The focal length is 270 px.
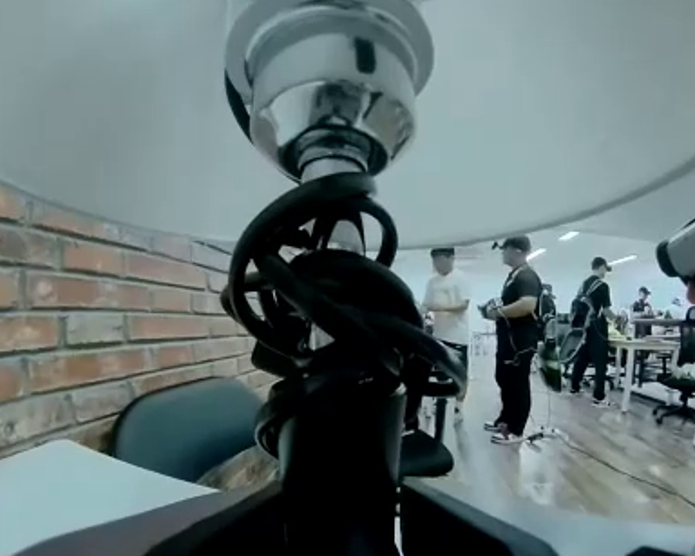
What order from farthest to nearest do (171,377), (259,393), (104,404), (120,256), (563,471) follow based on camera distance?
(563,471) > (259,393) > (171,377) > (120,256) > (104,404)

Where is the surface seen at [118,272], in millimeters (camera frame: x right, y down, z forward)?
(-403, -31, 408)

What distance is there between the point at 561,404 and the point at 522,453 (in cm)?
149.7

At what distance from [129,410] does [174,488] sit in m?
0.247

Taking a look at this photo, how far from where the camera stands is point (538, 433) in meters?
1.681

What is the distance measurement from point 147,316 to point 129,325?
0.154 ft

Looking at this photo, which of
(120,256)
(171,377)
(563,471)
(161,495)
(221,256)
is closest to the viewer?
(161,495)

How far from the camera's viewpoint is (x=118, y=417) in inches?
12.59

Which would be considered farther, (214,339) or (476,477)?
(476,477)

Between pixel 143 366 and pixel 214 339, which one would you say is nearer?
pixel 143 366

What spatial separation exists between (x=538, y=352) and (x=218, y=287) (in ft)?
7.245

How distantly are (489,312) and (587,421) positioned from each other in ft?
5.356

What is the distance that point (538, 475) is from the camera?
1.175 meters

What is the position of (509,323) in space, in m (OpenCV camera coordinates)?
(1.124, 0.268, 1.735)

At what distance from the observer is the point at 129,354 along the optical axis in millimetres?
399

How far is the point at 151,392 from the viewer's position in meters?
0.404

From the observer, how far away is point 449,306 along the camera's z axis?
248.6 cm

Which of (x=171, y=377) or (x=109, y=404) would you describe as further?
(x=171, y=377)

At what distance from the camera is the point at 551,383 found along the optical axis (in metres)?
1.729

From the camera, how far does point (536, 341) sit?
1.687 metres

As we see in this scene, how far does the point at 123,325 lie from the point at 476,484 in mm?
1737

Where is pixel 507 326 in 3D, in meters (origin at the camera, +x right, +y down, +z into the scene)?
(1.118, 0.295, 1.743)

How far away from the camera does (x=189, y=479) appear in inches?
13.66
